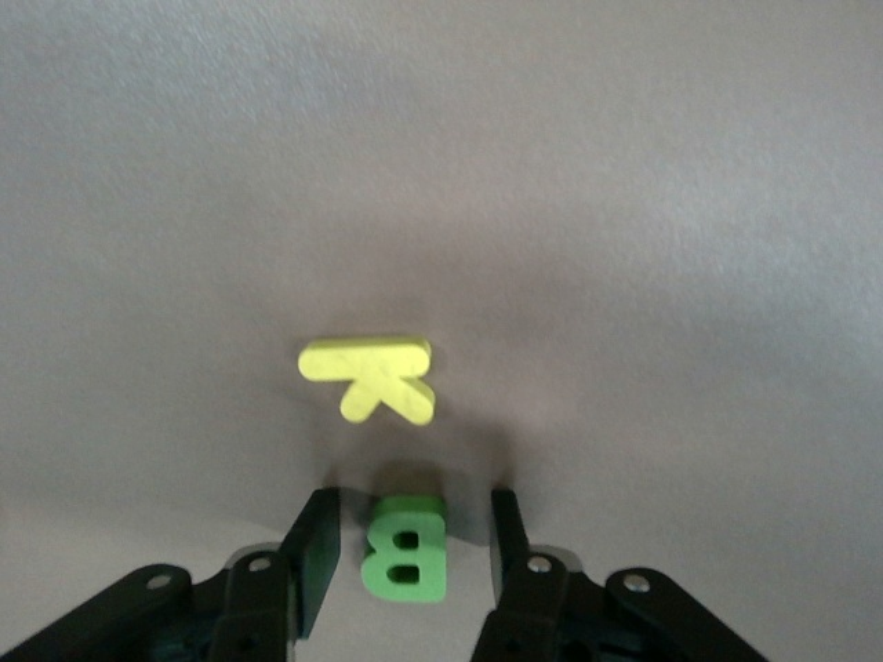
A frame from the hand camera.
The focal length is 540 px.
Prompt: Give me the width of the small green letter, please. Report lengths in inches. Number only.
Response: 0.8

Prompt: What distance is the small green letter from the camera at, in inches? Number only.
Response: 6.3

